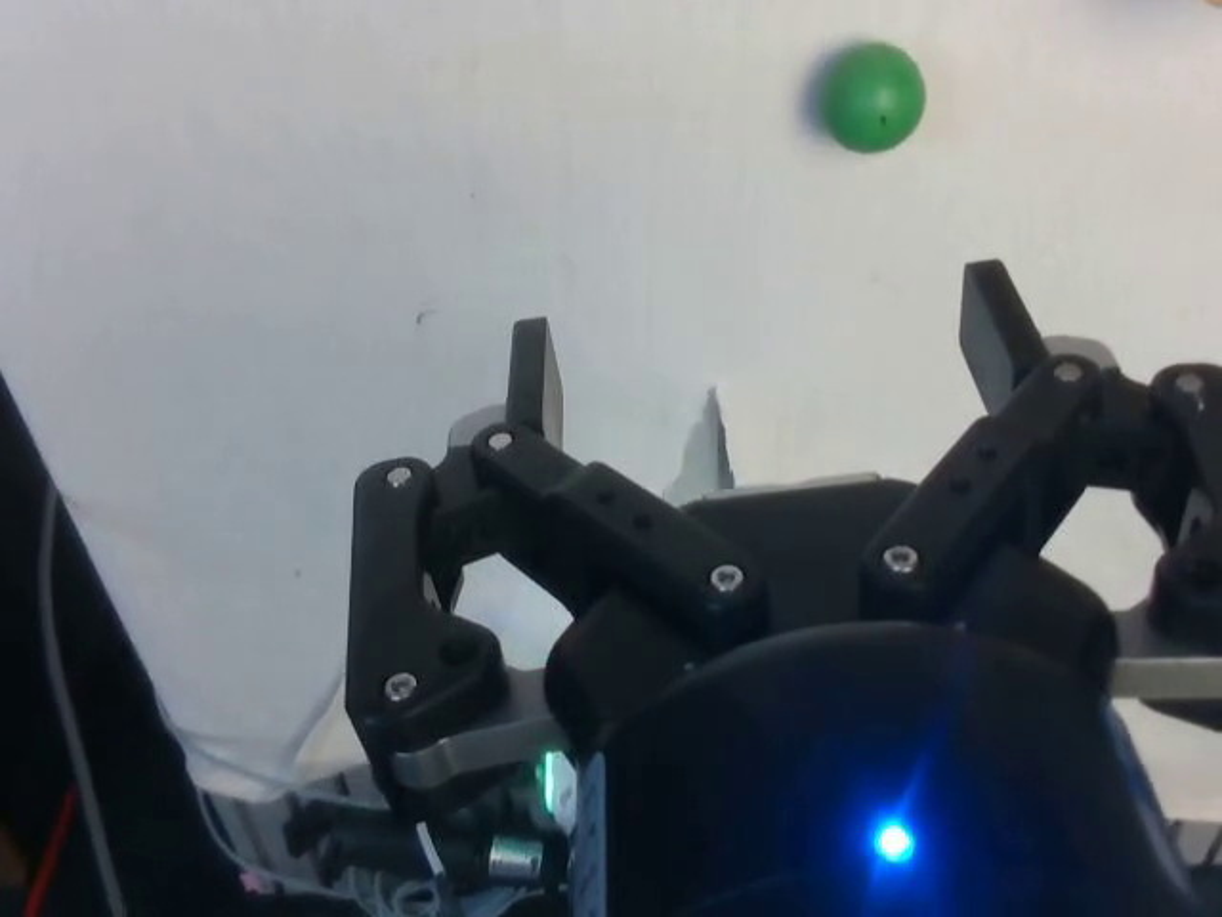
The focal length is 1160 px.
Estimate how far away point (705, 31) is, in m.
0.495
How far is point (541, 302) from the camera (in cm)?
58.4
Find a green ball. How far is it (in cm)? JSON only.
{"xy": [871, 94], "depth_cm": 47.7}
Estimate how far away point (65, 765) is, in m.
1.067
